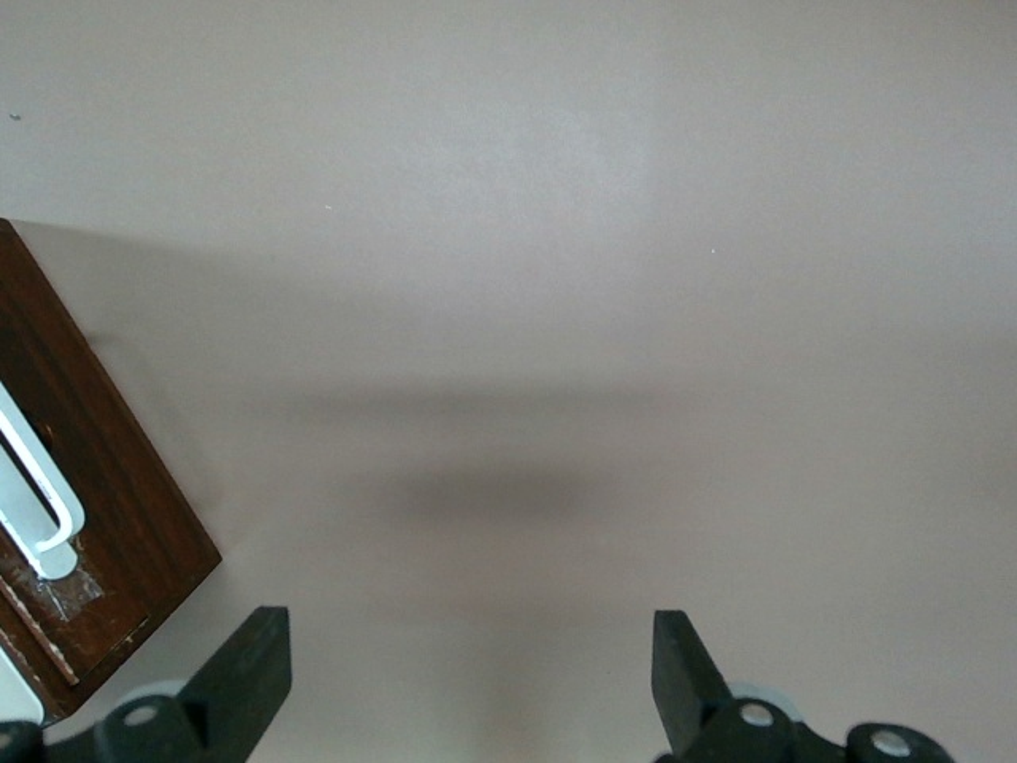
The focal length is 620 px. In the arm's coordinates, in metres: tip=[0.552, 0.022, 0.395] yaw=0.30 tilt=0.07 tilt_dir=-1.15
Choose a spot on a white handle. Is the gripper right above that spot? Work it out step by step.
White handle: at (40, 539)
Going straight down, the gripper lands at: (493, 344)
Offset right in the image ≈ -0.298 m
Offset up in the image ≈ -0.099 m
Image right, in the arm's axes = (cos(yaw), sin(yaw)) = (cos(0.30), sin(0.30)) = (0.955, 0.296)
Image up, in the arm's axes = (-sin(yaw), cos(yaw)) = (-0.296, 0.955)
Move = offset right × image right + offset up × image up = -0.298 × (0.955, 0.296) + (-0.099) × (-0.296, 0.955) = (-0.255, -0.183) m
New position = tip + move = (0.552, 0.022) + (-0.255, -0.183) = (0.297, -0.161) m
Length of the move = √((-0.255)² + (-0.183)²) = 0.314 m
Lined up (within 0.02 m)? 0.314 ≥ 0.02, so no
